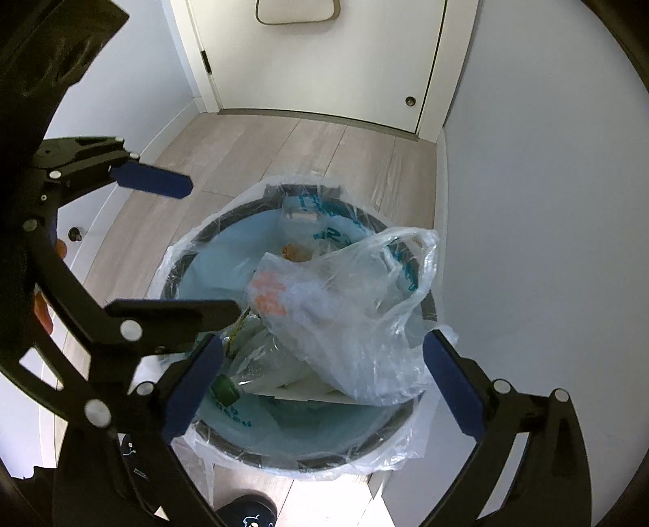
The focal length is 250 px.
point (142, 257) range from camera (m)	0.546
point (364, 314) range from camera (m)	0.189
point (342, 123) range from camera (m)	0.734
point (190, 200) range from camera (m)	0.614
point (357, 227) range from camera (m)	0.225
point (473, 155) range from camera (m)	0.370
